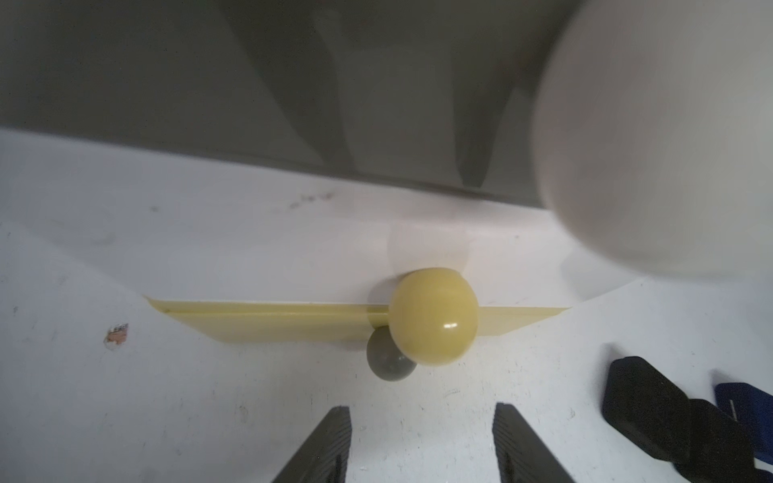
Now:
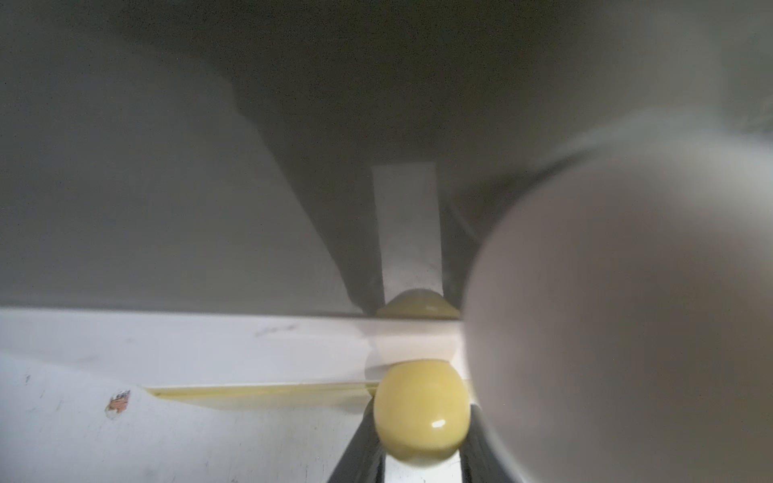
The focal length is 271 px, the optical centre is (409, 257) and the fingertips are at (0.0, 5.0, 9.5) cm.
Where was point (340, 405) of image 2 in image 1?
[341, 340]
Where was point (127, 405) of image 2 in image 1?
[125, 337]
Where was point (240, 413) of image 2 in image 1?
[243, 346]
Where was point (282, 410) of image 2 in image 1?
[283, 343]
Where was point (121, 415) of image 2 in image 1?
[121, 346]
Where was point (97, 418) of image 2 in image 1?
[96, 349]
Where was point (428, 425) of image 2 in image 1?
[441, 327]
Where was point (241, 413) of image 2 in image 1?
[243, 346]
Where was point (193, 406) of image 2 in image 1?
[198, 333]
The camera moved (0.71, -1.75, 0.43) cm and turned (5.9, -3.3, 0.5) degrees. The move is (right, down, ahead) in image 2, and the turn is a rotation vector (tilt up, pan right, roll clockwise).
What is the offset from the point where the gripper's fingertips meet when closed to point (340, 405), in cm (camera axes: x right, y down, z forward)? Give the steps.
Same point in image 1: (341, 340)
Lens distortion: small, but non-square pixels can throw off triangulation
Depth by eye ≈ 17.0 cm
Right of the camera ≈ -4.4 cm
Down from the camera ≈ 8.7 cm
Offset = (right, down, depth) − fingertips = (-4.4, 8.7, 17.0) − (0.0, 5.0, 9.5) = (-4.4, 3.7, 7.5) cm
Is that point where the fingertips would close? no
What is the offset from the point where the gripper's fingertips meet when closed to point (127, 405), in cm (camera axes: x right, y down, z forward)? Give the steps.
Same point in image 1: (125, 337)
Lens distortion: small, but non-square pixels can throw off triangulation
Depth by eye ≈ 15.1 cm
Right of the camera ≈ -15.9 cm
Down from the camera ≈ 7.7 cm
Offset = (right, down, depth) − fingertips = (-15.9, 7.7, 15.1) − (0.0, 5.0, 9.5) = (-15.9, 2.7, 5.6) cm
Is that point where the fingertips would close? no
